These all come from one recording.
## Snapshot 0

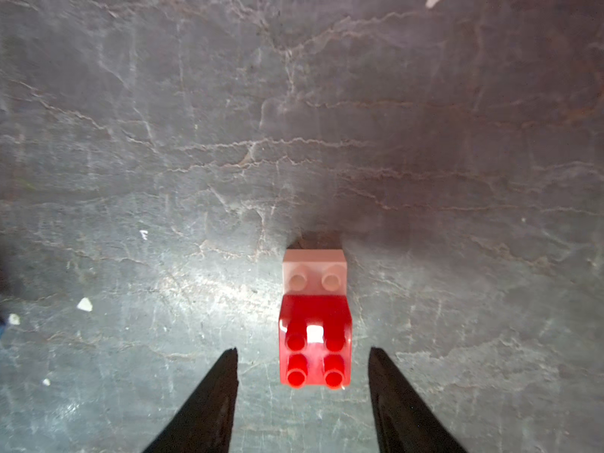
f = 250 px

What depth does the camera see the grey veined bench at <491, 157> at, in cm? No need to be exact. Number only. 13
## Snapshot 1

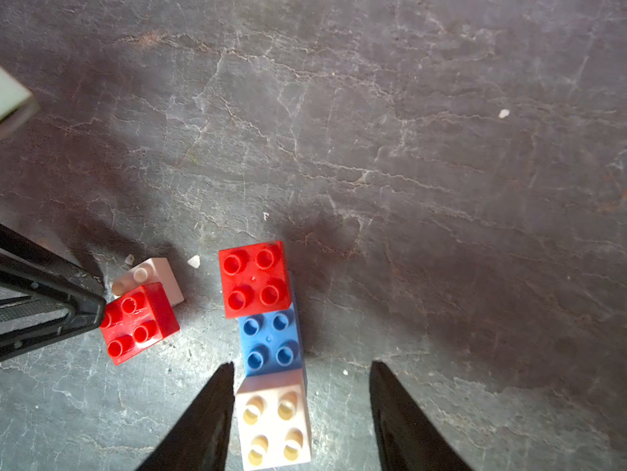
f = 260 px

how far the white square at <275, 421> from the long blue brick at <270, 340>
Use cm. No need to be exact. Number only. 4
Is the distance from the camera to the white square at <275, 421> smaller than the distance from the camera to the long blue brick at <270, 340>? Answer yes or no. Yes.
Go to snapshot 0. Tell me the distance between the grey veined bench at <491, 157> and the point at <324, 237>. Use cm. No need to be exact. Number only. 9
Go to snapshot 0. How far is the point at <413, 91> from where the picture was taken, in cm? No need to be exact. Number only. 12
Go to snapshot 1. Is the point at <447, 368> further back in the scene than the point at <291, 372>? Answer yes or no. Yes.
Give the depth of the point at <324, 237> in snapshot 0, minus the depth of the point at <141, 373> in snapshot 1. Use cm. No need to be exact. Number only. -4
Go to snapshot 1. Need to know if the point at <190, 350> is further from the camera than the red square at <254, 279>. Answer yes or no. Yes.
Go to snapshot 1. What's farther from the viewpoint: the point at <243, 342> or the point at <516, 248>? point at <516, 248>
